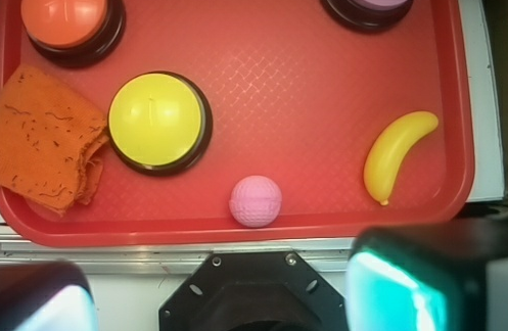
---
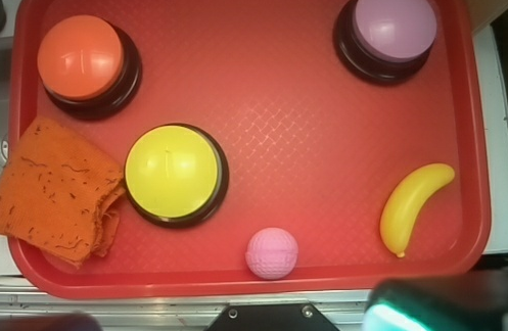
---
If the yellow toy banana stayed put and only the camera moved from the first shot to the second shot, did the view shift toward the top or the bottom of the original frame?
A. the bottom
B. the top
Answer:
B
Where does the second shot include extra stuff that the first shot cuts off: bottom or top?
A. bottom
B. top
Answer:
B
